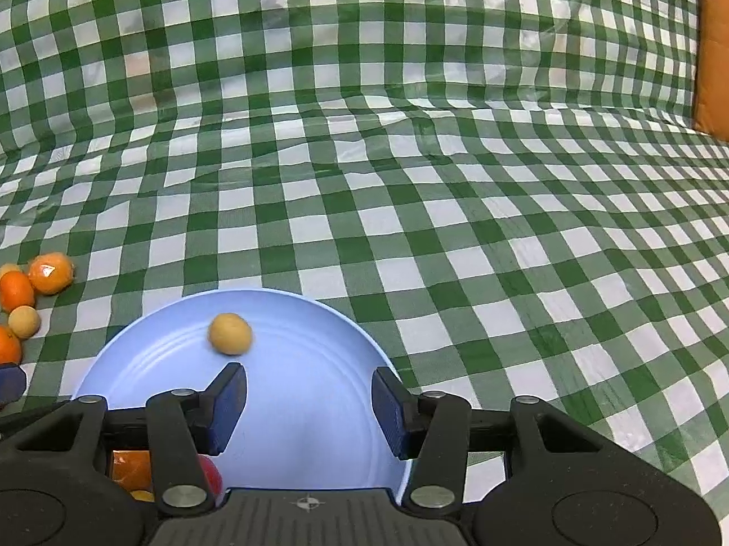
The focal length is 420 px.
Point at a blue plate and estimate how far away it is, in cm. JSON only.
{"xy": [308, 430], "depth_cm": 23.1}
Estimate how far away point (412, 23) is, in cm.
47.7
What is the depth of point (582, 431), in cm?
7.0
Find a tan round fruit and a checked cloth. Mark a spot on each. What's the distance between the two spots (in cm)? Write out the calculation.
Tan round fruit: pixel (229, 334), depth ≈ 25.8 cm
Checked cloth: pixel (424, 115), depth ≈ 47.1 cm
Difference in the image plane ≈ 29.7 cm
Depth difference = 47.1 − 25.8 = 21.3 cm
Straight-line distance = √(difference in the image plane² + depth difference²) = √(29.7² + 21.3²) = 36.5 cm
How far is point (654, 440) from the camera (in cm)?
19.6
